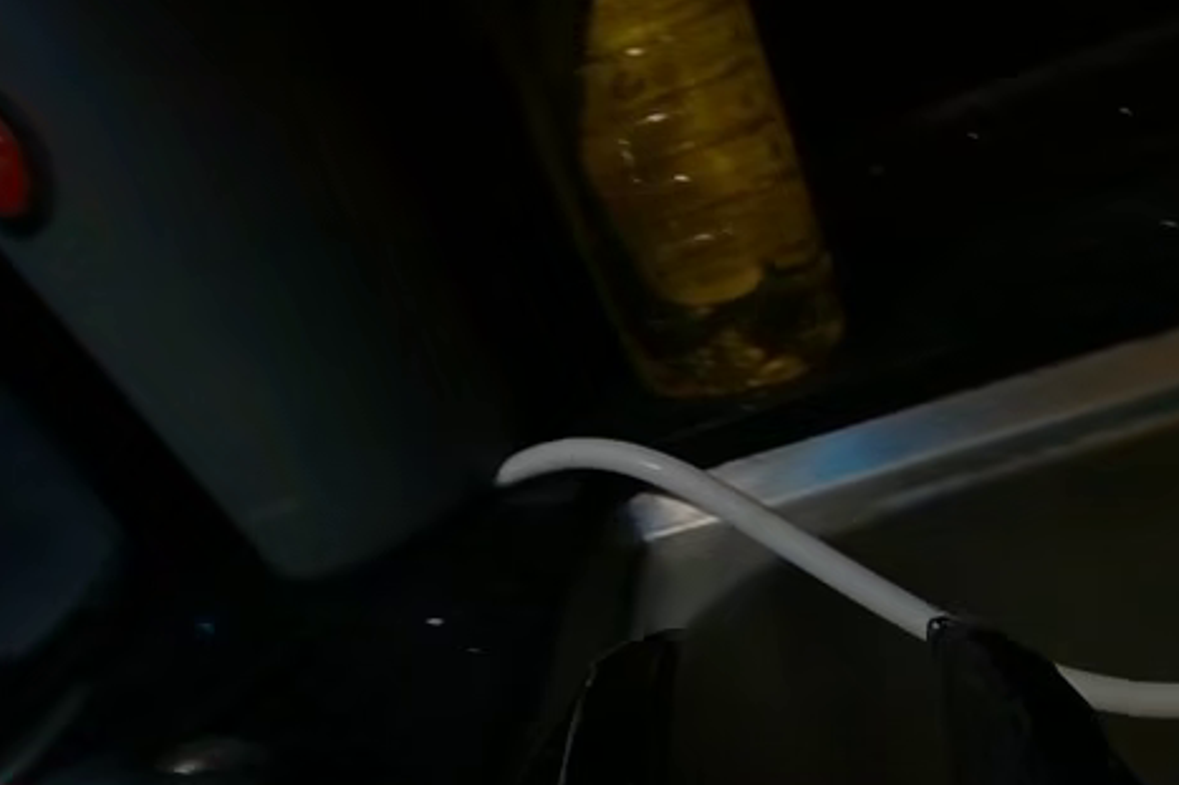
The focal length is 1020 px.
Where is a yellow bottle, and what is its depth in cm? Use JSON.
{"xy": [687, 160], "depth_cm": 33.4}
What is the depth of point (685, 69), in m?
0.319
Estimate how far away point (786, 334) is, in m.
0.351
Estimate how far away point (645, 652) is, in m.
0.103
